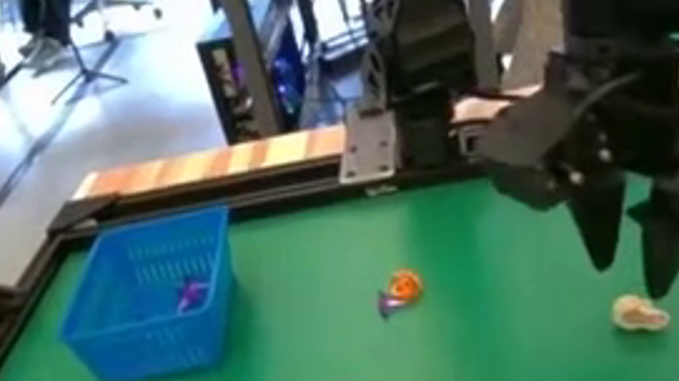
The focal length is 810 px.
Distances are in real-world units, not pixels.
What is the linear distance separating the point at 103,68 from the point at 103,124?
796 mm

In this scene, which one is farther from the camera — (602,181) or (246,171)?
(246,171)

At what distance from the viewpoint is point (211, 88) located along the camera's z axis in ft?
8.847

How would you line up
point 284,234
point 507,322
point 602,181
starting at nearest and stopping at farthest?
point 602,181 < point 507,322 < point 284,234

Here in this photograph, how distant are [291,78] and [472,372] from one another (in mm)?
2214

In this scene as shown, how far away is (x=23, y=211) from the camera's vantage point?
119.47 inches

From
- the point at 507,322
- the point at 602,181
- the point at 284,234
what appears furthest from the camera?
the point at 284,234

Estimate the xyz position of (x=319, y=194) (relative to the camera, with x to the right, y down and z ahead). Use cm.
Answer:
(-1.9, 0.5, 75.1)

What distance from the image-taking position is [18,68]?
4431 millimetres

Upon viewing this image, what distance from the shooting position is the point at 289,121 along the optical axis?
2458mm

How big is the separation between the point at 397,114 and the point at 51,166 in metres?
2.925

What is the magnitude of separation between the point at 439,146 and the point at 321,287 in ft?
0.603

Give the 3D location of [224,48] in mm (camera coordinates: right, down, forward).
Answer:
(-367, -439, 2652)

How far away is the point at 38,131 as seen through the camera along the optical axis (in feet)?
12.488

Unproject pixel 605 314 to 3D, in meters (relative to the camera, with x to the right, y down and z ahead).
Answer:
(0.175, 0.082, 0.529)

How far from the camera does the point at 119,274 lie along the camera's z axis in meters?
0.663

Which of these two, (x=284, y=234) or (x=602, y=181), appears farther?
(x=284, y=234)

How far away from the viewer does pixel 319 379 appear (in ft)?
1.763

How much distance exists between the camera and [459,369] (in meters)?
0.515

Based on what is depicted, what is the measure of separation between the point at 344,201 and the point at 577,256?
9.26 inches

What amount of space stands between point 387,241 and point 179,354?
201mm

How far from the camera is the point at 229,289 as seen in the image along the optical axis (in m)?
0.631
